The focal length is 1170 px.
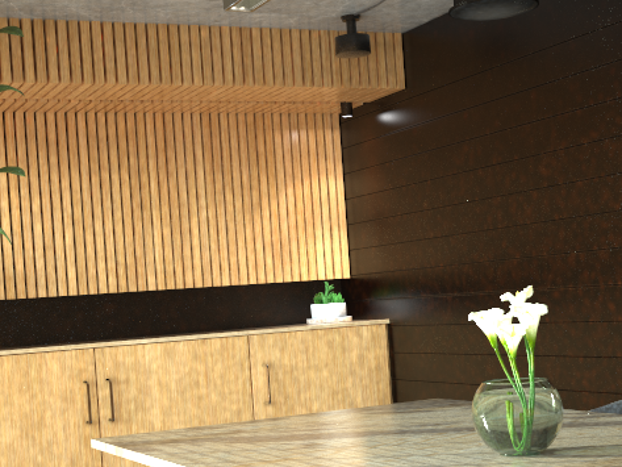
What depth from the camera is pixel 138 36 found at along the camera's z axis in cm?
824

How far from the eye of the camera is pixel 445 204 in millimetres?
8714

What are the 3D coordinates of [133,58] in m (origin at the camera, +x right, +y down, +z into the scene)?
(-1.24, -1.22, 8.21)

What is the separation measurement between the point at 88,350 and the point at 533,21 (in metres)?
3.85

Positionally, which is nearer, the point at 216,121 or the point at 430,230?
the point at 430,230

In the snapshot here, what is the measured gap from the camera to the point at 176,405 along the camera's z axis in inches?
342

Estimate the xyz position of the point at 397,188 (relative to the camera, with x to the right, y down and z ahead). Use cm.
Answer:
(69, -35, 933)

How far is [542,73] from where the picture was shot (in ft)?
25.0

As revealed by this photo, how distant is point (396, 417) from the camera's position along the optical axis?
16.9ft

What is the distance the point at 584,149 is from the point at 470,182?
1274 millimetres

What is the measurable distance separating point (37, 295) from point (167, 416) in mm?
1397

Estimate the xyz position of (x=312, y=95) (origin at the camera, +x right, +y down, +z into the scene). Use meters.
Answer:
(0.01, -1.07, 9.16)

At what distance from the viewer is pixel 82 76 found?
8090 mm

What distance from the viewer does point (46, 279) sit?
29.5 ft

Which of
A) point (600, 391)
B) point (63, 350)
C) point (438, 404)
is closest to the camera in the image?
point (438, 404)

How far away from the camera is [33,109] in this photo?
8894 mm

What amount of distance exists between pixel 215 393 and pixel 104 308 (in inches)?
48.3

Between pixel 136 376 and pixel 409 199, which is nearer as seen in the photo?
pixel 136 376

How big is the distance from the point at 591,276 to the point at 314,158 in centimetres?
340

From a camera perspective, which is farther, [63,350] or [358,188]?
[358,188]

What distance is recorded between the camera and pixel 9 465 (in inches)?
320

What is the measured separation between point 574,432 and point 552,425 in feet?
1.98

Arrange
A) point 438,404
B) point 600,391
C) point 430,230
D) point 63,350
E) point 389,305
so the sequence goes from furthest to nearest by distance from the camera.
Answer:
1. point 389,305
2. point 430,230
3. point 63,350
4. point 600,391
5. point 438,404
